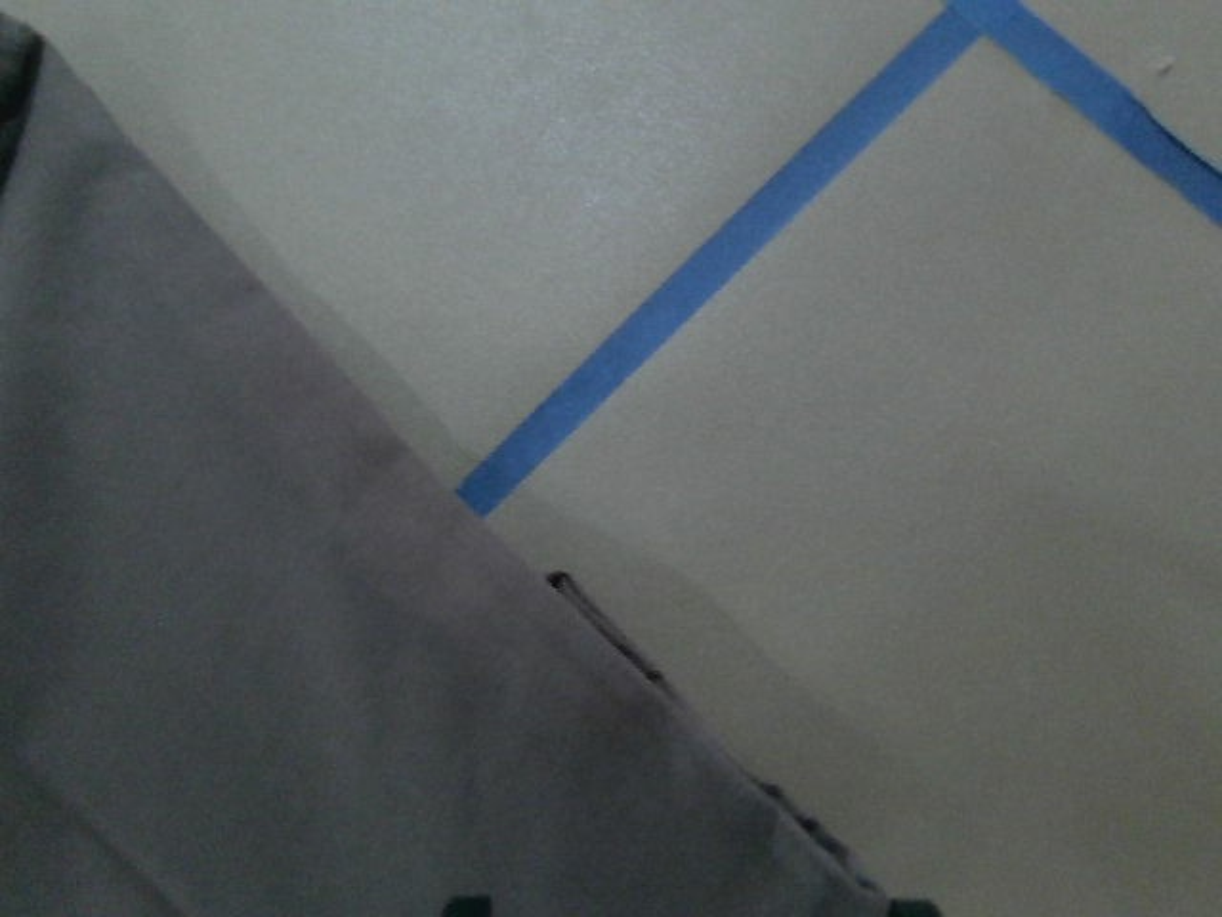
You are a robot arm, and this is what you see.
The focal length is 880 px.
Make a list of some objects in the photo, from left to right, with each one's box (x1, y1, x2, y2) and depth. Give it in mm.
1. gray cloth: [0, 48, 888, 917]; 200 mm
2. blue tape: [458, 10, 980, 516]; 190 mm
3. blue tape: [949, 0, 1222, 224]; 182 mm

